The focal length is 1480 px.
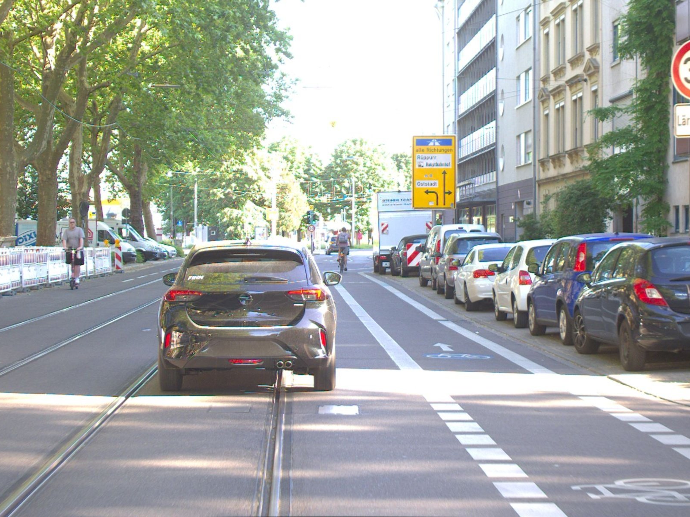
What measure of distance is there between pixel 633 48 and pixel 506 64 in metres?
36.6

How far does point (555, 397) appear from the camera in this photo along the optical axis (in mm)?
13800

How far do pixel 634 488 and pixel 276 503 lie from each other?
7.12ft

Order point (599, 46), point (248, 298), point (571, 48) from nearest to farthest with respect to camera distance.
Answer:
1. point (248, 298)
2. point (599, 46)
3. point (571, 48)

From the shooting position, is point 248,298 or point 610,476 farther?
point 248,298

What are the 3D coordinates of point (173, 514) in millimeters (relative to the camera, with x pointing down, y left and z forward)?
(1386, 938, 8049)

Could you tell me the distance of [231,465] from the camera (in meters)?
9.55

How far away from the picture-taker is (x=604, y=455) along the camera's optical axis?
1013 centimetres

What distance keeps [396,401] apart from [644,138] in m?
29.5

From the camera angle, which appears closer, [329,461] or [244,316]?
[329,461]

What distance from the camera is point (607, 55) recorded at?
5188cm

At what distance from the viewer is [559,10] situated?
6208cm

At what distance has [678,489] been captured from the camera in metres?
8.83

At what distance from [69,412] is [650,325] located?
6.76 metres

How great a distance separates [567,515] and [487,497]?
0.65 metres

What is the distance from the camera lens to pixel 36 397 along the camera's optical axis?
13.6 m

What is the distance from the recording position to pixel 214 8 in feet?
175

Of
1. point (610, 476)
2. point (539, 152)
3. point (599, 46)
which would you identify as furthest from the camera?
point (539, 152)

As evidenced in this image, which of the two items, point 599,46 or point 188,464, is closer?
point 188,464

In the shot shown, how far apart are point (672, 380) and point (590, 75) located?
39504 millimetres

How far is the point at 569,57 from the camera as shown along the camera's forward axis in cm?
5938

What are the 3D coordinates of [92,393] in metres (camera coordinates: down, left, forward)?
(1.26, 2.37, 13.84)

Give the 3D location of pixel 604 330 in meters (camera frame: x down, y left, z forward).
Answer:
(0.89, -3.22, 18.38)
